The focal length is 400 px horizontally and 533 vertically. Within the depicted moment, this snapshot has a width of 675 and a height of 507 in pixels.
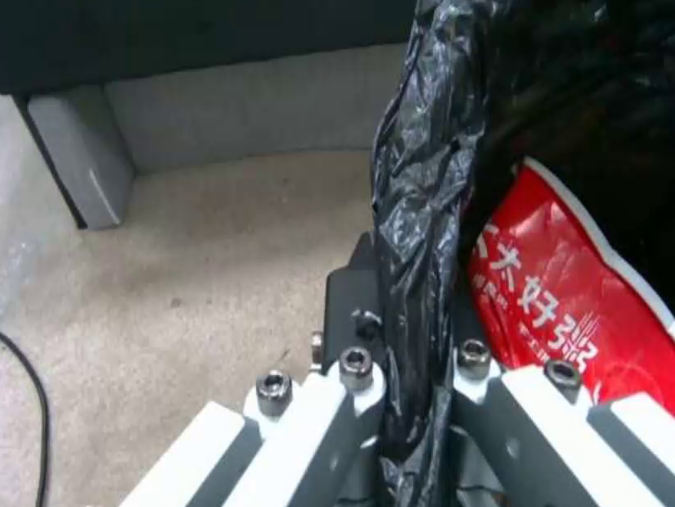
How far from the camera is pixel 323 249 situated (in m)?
0.58

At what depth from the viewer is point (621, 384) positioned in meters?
0.19

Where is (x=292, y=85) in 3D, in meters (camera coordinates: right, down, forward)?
(-0.076, -0.210, 0.667)

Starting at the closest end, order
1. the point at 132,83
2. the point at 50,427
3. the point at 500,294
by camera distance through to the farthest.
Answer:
the point at 500,294
the point at 50,427
the point at 132,83

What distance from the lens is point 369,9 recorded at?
19.24 inches

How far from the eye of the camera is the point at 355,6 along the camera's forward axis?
48.4cm

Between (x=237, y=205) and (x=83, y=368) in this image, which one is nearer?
(x=83, y=368)

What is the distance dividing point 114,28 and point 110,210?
0.24 m

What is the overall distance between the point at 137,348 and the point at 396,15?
1.483 feet

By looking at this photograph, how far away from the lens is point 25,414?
0.46 meters

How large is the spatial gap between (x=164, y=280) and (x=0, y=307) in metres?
0.23

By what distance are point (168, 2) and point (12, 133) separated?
630 millimetres

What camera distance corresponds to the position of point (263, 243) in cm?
60.0

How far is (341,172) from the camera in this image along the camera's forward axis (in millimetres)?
690

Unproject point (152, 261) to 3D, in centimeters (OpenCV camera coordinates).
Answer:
(-27.8, 0.9, 59.0)

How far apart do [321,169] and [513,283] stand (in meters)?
0.52

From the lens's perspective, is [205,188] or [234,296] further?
[205,188]

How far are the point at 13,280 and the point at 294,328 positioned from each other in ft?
1.42

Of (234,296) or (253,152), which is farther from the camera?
(253,152)

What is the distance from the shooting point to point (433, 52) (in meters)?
0.12

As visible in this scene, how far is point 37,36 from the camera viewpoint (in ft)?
1.50

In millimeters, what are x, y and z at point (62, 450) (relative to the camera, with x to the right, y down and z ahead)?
(-304, 163, 425)

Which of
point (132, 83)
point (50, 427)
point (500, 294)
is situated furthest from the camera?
point (132, 83)
